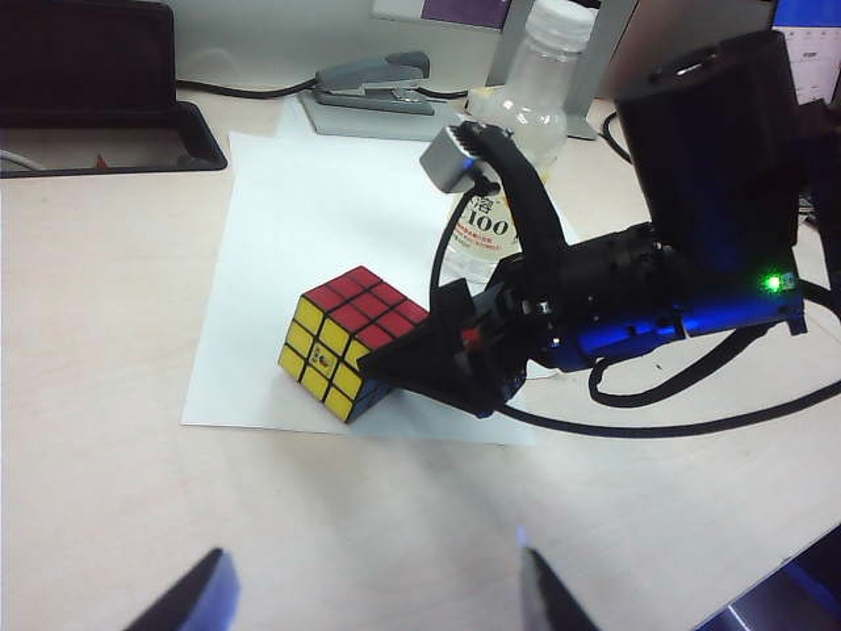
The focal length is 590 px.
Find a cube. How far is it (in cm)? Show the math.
Position in the image: (351, 314)
Edges: (310, 392), (388, 284)
Apparent size = √((388 - 310)² + (392 - 284)²) = 133 px
Real size ≈ 7.9 cm
Depth = focal length × real size / apparent size = 590 × 7.9 / 133 = 35.0 cm
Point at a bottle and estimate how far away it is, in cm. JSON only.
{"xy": [527, 105], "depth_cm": 40.1}
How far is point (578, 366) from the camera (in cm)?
28.3
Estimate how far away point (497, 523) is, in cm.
33.2
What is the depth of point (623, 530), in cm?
35.2
